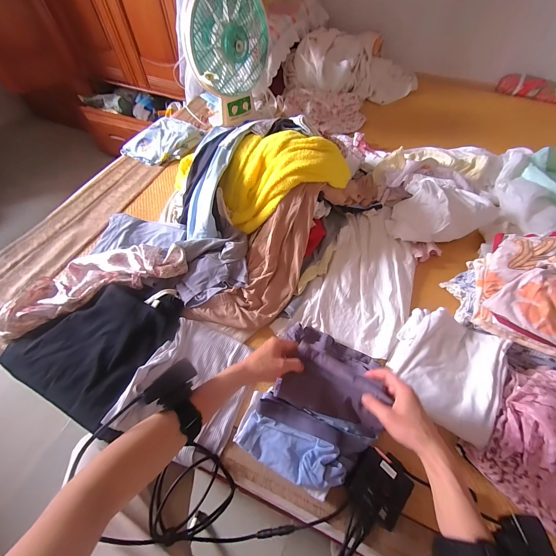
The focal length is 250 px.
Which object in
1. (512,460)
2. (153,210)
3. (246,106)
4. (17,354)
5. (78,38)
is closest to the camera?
(512,460)

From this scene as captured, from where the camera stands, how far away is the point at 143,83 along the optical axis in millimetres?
1318

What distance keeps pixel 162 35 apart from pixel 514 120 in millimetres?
1573

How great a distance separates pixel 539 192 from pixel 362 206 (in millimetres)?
478

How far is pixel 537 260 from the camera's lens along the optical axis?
1.537ft

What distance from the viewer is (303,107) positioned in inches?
41.10

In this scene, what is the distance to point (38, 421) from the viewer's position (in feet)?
3.114

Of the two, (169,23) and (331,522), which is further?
(169,23)

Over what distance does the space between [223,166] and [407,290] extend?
1.754 feet

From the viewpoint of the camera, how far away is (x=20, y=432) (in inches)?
36.35

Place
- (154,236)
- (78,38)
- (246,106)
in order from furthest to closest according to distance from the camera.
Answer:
(78,38)
(246,106)
(154,236)

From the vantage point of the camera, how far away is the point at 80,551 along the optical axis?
0.213 meters

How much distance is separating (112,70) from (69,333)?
5.040ft

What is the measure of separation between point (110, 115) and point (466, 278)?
69.74 inches

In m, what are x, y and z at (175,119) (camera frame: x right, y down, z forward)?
(-0.394, -0.608, 0.967)

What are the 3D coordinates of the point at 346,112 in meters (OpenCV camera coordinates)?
(0.281, -0.680, 1.032)

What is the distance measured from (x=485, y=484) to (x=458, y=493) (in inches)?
9.24

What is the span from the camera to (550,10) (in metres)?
1.037

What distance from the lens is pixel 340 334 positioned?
0.568 m

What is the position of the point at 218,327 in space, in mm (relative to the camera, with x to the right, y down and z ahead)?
(-129, 109, 550)

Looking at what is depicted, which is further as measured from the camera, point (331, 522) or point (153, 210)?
point (153, 210)

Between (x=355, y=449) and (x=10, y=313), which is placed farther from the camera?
(x=10, y=313)

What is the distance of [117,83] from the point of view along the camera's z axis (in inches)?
55.42
